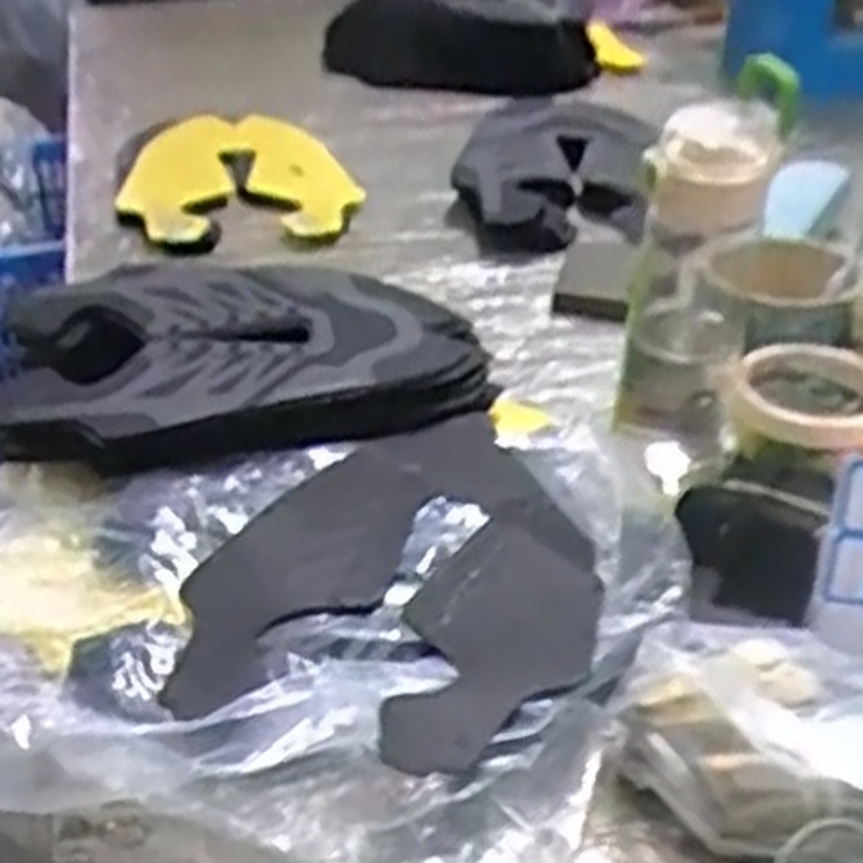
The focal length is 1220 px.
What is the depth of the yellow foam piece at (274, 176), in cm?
117.6
